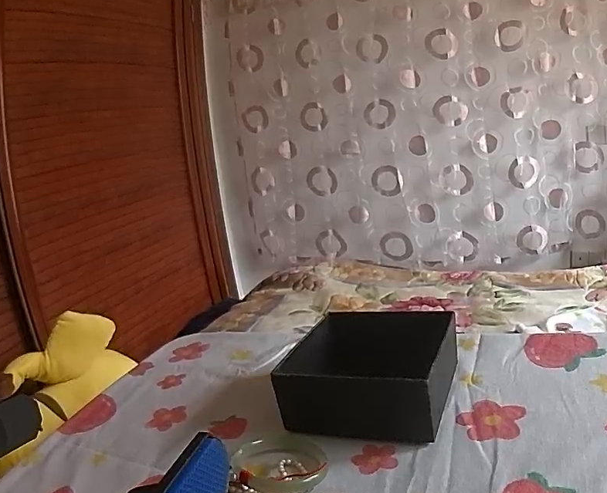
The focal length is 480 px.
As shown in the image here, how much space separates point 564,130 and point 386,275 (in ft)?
3.652

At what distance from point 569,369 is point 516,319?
0.779 metres

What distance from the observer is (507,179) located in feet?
6.571

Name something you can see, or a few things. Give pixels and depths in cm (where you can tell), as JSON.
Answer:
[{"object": "open black box", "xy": [370, 375]}, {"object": "yellow plush toy", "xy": [60, 363], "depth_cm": 74.1}, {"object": "pale green bangle", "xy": [279, 465]}]

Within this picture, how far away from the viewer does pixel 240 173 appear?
249.5cm

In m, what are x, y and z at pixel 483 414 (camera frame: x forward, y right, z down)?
(0.341, 0.140, 0.133)

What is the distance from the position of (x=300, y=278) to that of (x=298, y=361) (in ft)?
3.795

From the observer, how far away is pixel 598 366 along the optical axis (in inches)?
14.23

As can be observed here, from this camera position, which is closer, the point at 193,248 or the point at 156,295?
the point at 156,295

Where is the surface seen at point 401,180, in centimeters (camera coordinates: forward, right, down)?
(219.0, 45.2, -31.1)

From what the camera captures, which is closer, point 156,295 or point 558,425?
point 558,425

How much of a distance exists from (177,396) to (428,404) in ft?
0.922

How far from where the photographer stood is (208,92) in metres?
2.450

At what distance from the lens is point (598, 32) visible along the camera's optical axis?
1.666m

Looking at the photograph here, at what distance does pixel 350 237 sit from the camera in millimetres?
2354

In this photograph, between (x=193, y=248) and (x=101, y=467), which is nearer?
(x=101, y=467)

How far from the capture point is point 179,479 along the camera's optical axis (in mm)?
89

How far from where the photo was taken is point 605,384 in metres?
0.331
